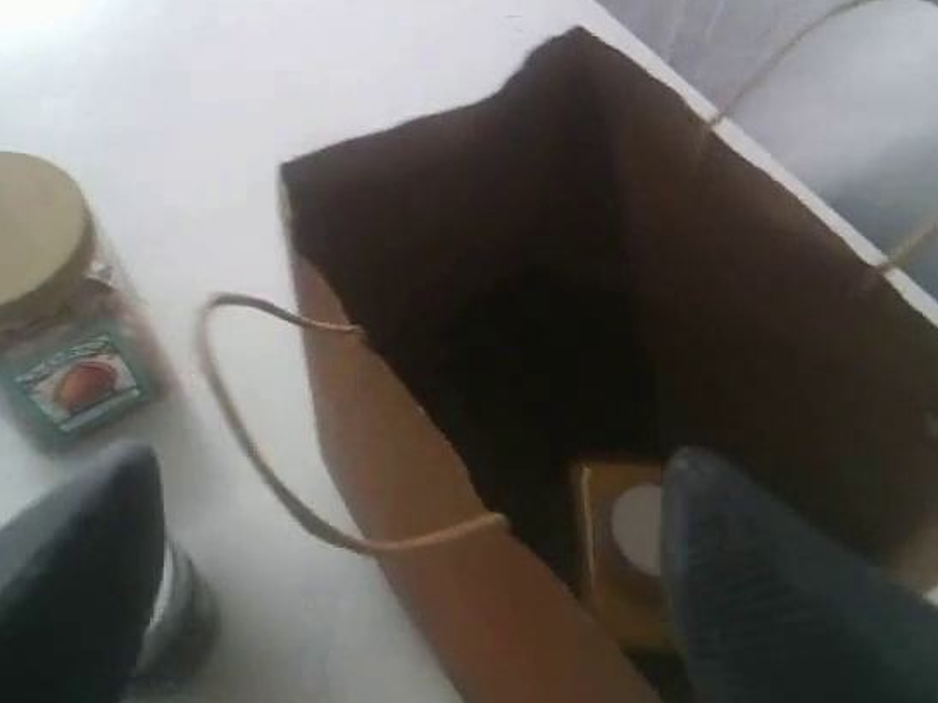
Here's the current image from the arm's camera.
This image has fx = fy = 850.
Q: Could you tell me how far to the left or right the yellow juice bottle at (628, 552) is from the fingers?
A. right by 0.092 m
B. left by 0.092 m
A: A.
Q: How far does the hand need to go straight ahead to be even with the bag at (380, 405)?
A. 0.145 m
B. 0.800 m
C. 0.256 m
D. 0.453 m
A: A.
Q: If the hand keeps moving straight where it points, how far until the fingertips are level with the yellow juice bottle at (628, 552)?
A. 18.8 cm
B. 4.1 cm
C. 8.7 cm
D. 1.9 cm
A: A.
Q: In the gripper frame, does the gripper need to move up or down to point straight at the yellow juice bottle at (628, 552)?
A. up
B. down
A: B.
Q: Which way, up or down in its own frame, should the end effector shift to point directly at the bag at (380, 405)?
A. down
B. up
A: A.
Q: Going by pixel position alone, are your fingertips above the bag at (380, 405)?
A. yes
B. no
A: B.
